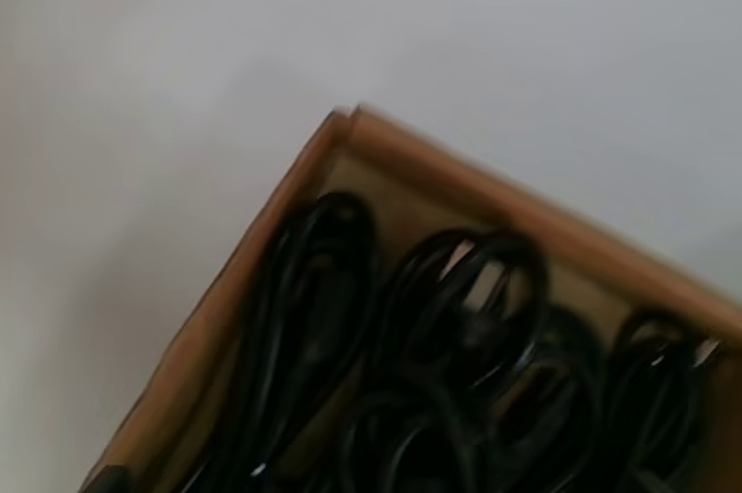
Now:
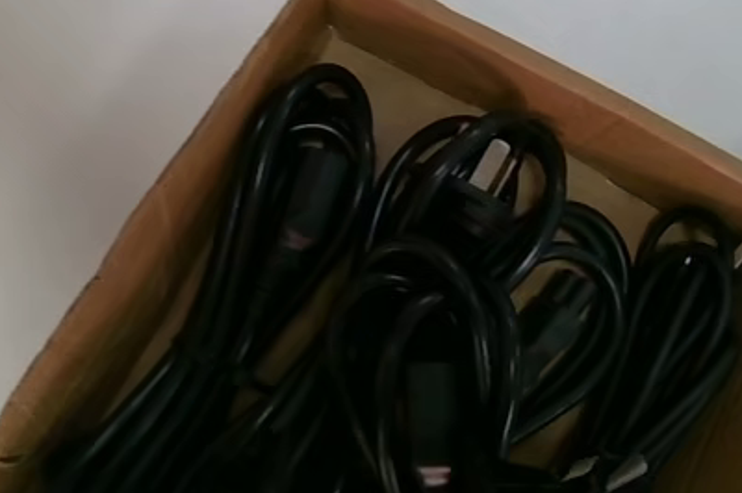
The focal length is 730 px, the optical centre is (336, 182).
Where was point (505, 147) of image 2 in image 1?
[497, 269]
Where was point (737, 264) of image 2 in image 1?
[700, 361]
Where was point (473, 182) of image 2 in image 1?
[469, 303]
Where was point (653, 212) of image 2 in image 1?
[628, 309]
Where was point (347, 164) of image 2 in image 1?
[358, 282]
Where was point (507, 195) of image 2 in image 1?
[498, 305]
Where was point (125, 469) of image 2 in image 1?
out of view
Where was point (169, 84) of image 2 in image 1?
[195, 201]
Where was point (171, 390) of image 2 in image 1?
[207, 490]
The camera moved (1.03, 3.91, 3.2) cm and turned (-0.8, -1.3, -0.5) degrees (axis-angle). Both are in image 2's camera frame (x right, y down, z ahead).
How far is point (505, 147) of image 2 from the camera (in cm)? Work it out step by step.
Match in image 1: (497, 269)
Lens distortion: small
Without the rotation = (497, 269) rotated by (0.8, 1.3, 0.5) degrees = (513, 261)
Disparity in y = 261 − 147 = 114 px
Pixels from centre = 261 − 182 = 79 px
Depth = (focal length × move down − pixels from centre × move ahead) / disparity = (730 × 3.91 − 79 × 3.2) / 114 = (2854.3 − 252.8) / 114 = 2601.5 / 114 = 22.8 cm
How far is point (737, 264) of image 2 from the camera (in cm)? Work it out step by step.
Match in image 1: (700, 361)
Lens distortion: small
Without the rotation = (700, 361) rotated by (0.8, 1.3, 0.5) degrees = (718, 356)
Disparity in y = 356 − 264 = 92 px
Pixels from centre = 356 − 182 = 174 px
Depth = (focal length × move down − pixels from centre × move ahead) / disparity = (730 × 3.91 − 174 × 3.2) / 92 = (2854.3 − 556.8) / 92 = 2297.5 / 92 = 25.0 cm
